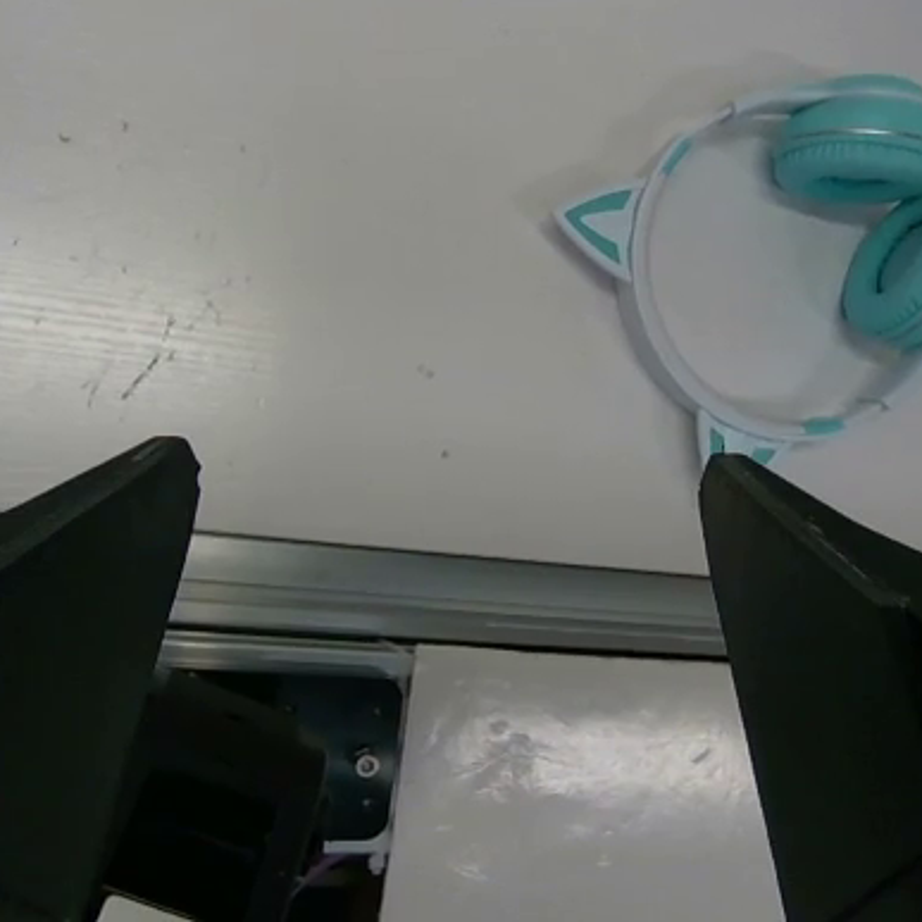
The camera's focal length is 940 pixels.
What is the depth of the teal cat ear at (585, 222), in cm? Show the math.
Real size ≈ 3.9 cm
Endpoints: (555, 218), (630, 230)
Size in pixels = √((630 - 555)² + (230 - 218)²) = 76 px
Depth = focal length × real size / size in pixels = 940 × 3.9 / 76 = 48.2 cm
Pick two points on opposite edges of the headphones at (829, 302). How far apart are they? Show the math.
Real size ≈ 18.9 cm
Endpoints: (717, 116), (892, 405)
Size in pixels = √((892 - 717)² + (405 - 116)²) = 338 px
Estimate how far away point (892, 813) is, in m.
0.08
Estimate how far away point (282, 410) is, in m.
0.42
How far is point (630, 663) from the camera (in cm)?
46.0
